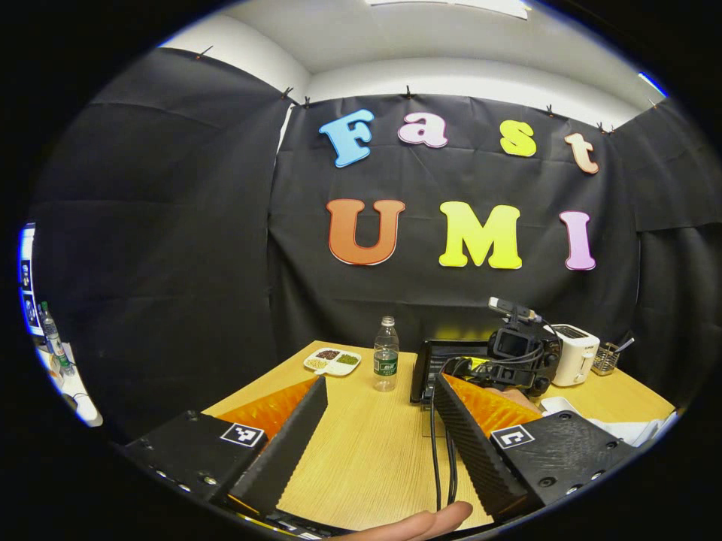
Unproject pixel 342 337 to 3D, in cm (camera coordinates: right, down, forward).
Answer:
(-7.8, 30.6, 93.0)

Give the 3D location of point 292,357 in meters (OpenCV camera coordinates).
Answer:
(-0.214, 0.298, 0.672)

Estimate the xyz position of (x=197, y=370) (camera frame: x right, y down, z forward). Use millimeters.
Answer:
(-587, 387, 626)

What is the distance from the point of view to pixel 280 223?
943mm

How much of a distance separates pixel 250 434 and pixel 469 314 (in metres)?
0.894

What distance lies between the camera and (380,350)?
524 mm

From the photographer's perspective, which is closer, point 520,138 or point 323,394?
point 323,394

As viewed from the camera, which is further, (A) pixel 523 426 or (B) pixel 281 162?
(B) pixel 281 162

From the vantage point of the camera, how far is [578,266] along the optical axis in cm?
68.8

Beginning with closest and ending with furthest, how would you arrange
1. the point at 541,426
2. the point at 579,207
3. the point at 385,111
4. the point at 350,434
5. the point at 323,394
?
1. the point at 541,426
2. the point at 323,394
3. the point at 350,434
4. the point at 579,207
5. the point at 385,111

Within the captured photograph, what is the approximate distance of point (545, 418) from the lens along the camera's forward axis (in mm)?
56

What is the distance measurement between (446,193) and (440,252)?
0.274 m

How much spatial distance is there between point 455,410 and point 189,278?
81.3 centimetres

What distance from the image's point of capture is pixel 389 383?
0.521 m

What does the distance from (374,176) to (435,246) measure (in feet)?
1.329

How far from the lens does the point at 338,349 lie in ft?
2.587

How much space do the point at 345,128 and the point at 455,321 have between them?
1.068 metres

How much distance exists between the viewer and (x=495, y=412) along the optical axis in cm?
8.0

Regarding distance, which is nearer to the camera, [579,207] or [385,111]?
[579,207]

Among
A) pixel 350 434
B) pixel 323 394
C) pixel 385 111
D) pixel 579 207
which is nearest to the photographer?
pixel 323 394

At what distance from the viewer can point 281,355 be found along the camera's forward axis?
3.133ft

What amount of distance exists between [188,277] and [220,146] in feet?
1.758

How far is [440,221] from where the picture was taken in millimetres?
870
